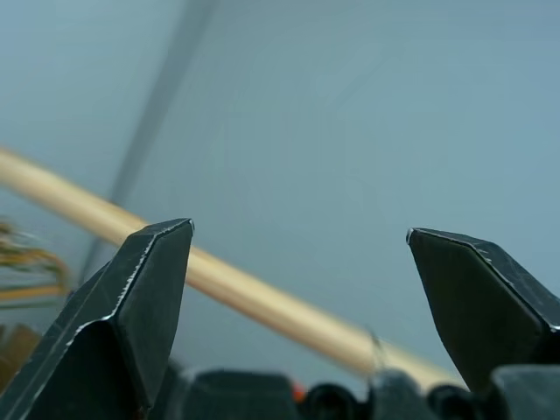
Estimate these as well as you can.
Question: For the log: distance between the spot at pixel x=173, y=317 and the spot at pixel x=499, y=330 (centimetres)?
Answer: That's roughly 7 centimetres.

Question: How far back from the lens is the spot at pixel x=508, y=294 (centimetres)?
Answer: Roughly 6 centimetres.

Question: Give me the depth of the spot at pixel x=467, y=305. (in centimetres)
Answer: Estimated at 8 centimetres.

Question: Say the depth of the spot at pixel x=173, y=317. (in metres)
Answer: 0.08 metres.

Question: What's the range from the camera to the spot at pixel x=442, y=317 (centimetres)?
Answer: Somewhere near 9 centimetres.

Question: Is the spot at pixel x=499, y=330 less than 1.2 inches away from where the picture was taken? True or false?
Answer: false

